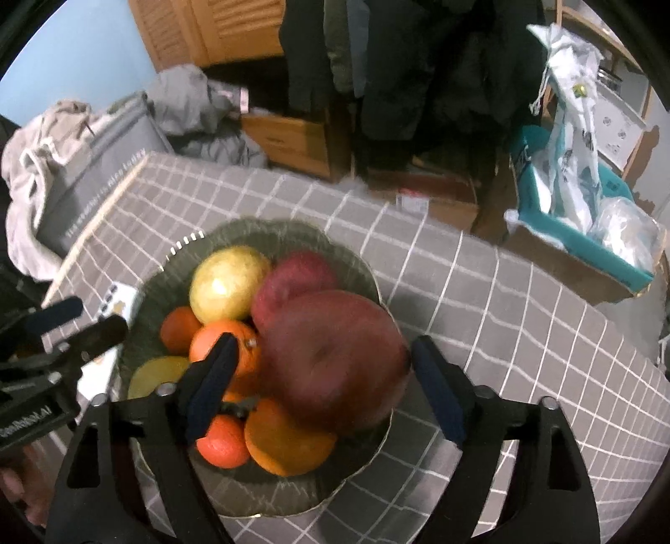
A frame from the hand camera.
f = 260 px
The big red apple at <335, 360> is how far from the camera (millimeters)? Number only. 101
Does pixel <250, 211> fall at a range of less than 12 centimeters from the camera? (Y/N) N
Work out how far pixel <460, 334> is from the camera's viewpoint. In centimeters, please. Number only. 17.5
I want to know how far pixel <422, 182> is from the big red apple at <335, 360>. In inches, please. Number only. 23.1
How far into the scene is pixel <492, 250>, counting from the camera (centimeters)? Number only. 20.0
